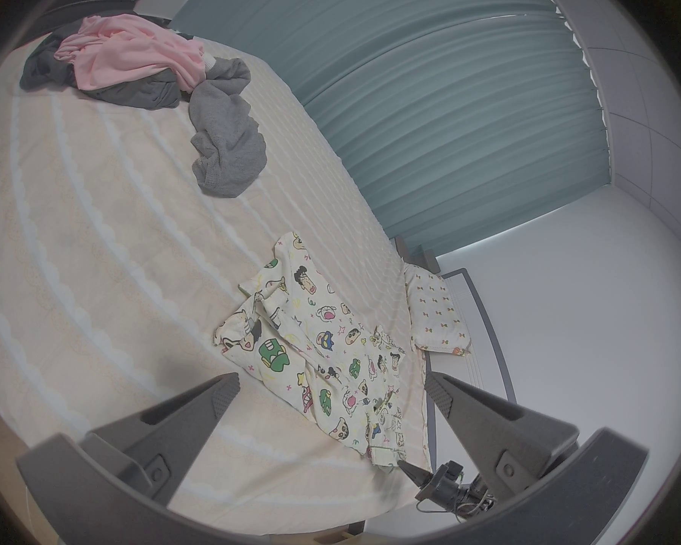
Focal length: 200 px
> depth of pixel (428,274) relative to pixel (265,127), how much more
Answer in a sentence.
Depth-wise, pixel (428,274) exceeds pixel (265,127) by 34.6 inches.
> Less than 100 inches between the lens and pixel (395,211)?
yes
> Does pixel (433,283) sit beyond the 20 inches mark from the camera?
yes
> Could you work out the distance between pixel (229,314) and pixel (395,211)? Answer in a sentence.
The straight-line distance between pixel (229,314) and pixel (395,211) is 62.9 inches.
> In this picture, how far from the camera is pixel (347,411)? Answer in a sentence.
The camera is separated from pixel (347,411) by 13.2 inches.
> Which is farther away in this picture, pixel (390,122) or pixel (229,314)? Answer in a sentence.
Given pixel (390,122) and pixel (229,314), the farther one from the lens is pixel (390,122).
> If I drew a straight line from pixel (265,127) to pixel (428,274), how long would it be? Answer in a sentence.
The vector from pixel (265,127) to pixel (428,274) has a length of 52.3 inches.
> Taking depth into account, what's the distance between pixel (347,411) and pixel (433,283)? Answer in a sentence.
A string stretched from pixel (347,411) to pixel (433,283) would measure 47.9 inches.
